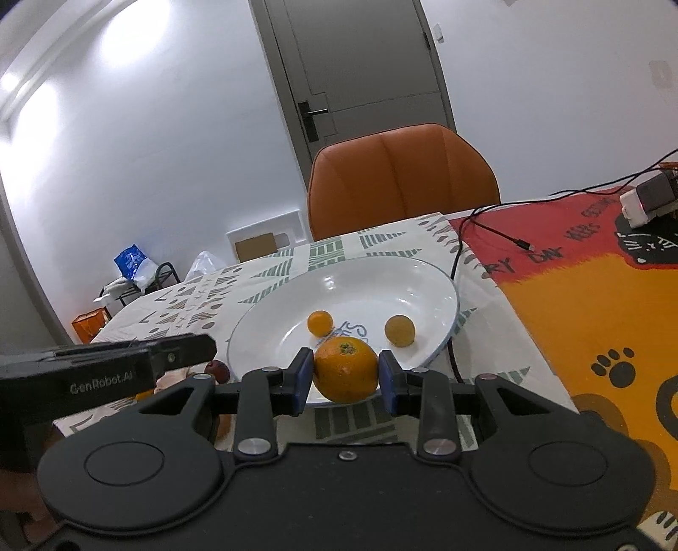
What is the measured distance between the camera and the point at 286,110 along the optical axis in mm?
1490

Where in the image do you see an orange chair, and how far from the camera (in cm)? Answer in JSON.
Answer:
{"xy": [403, 183], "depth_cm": 77.2}

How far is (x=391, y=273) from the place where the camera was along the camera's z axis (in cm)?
32.8

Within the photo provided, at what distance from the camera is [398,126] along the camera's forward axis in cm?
154.1

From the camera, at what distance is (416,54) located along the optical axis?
1.357 m

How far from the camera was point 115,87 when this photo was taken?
51.26 inches

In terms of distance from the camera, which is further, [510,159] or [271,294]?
[510,159]

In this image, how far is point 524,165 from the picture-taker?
0.999 metres

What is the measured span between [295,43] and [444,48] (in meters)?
0.776

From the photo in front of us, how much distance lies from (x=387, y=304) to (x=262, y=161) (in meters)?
1.549

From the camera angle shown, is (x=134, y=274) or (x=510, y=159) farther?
(x=134, y=274)

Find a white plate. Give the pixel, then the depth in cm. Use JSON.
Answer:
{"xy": [296, 292], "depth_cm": 34.5}

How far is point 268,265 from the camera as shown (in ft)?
1.713

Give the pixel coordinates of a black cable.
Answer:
[475, 220]

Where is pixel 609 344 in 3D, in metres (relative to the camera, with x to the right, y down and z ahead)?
(0.216, 0.054, 0.191)

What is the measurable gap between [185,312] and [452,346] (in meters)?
0.396

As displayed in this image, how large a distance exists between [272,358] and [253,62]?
170.0cm

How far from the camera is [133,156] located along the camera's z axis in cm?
152.2

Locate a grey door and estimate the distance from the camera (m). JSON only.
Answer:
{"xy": [360, 63], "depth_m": 1.386}

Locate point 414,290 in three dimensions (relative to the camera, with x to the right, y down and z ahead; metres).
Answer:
(0.063, 0.011, 0.300)

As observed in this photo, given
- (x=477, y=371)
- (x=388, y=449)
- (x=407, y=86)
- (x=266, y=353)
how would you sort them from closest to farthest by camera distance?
(x=388, y=449) < (x=477, y=371) < (x=266, y=353) < (x=407, y=86)
